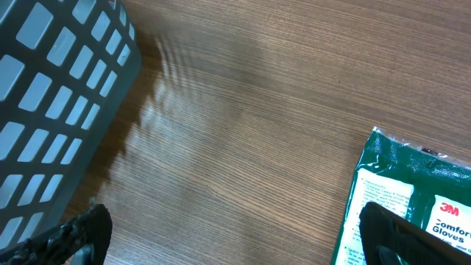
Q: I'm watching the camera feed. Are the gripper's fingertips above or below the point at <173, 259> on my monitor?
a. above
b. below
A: a.
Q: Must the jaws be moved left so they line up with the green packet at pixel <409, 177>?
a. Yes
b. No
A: b.
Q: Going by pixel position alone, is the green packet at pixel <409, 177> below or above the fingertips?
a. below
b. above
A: b.
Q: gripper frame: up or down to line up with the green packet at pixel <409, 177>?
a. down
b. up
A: a.
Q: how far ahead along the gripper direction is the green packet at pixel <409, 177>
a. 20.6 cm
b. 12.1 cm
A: b.
